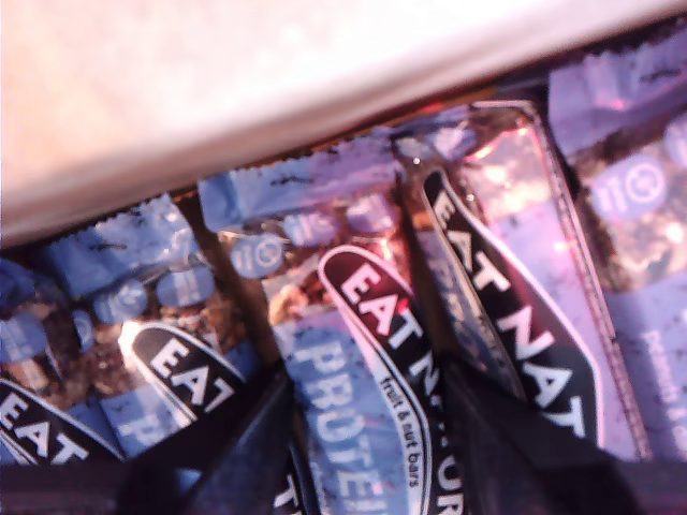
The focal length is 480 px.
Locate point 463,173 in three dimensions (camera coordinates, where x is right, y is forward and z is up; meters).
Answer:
(0.022, 0.093, 0.017)

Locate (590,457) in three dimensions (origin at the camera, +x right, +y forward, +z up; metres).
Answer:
(0.039, 0.079, -0.031)

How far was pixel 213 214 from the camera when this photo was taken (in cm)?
10.8

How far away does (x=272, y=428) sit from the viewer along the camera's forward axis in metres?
0.11

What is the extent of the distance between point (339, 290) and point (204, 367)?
3.7 centimetres

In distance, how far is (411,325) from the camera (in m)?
0.11

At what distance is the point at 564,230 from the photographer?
0.09 m

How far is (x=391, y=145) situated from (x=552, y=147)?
31mm

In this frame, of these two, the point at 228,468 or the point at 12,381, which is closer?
the point at 228,468

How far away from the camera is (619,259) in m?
0.09

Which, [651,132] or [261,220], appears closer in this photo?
[651,132]

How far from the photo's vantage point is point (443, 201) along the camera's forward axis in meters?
0.10

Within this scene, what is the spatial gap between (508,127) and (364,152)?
0.094ft

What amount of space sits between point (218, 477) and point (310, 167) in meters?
0.06

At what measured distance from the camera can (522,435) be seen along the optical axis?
0.09 meters

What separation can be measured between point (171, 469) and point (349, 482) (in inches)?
2.40

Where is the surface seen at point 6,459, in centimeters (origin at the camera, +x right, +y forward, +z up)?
(-7.7, 10.9, -4.4)

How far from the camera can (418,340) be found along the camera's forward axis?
0.11 meters

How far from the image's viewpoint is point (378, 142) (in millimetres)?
100
